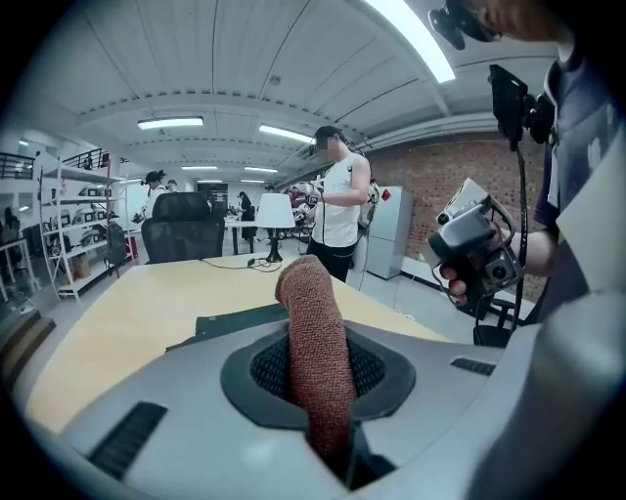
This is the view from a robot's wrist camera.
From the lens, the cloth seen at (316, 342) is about 70 mm away.
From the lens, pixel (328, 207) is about 870 mm away.
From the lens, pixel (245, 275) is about 614 mm away.
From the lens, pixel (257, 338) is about 72 mm away.
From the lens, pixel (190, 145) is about 2616 mm away.
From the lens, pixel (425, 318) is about 1369 mm away.
